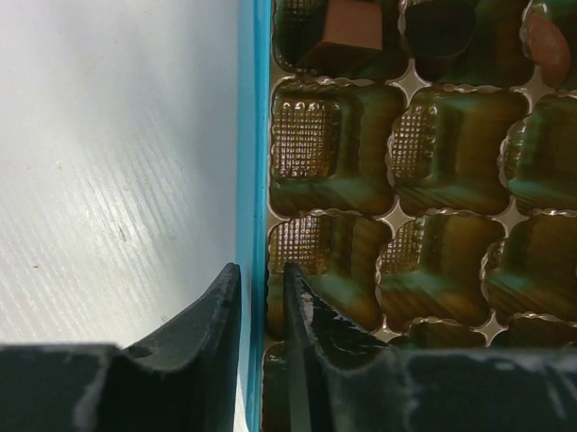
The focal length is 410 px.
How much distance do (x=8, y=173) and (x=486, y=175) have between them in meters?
0.185

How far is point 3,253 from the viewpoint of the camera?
160 millimetres

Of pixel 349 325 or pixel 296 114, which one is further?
pixel 296 114

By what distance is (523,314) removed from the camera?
0.172 m

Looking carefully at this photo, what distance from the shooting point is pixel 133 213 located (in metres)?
0.167

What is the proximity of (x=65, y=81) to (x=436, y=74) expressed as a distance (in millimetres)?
136

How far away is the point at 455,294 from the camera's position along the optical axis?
0.170 meters

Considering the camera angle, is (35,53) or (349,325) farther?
(35,53)

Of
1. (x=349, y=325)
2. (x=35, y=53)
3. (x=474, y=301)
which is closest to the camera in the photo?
(x=349, y=325)

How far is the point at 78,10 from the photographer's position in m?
0.145

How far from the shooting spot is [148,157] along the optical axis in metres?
0.162

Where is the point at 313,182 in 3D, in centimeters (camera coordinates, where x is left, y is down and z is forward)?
(-0.9, -1.3, 15.9)

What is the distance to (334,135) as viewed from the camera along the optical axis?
155mm

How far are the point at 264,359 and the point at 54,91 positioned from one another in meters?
0.126

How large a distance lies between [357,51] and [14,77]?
0.125m

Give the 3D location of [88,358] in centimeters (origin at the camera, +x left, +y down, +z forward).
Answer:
(1.8, 1.3, 3.6)

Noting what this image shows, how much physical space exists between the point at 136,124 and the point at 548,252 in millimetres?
177

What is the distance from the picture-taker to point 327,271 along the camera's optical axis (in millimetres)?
166

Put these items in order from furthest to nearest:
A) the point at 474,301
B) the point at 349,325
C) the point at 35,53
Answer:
1. the point at 474,301
2. the point at 35,53
3. the point at 349,325

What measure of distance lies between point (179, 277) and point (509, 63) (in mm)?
152

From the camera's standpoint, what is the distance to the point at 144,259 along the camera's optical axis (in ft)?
0.565

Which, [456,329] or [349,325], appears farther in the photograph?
[456,329]

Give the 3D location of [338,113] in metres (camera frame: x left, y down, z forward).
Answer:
(-0.018, -0.038, 0.154)
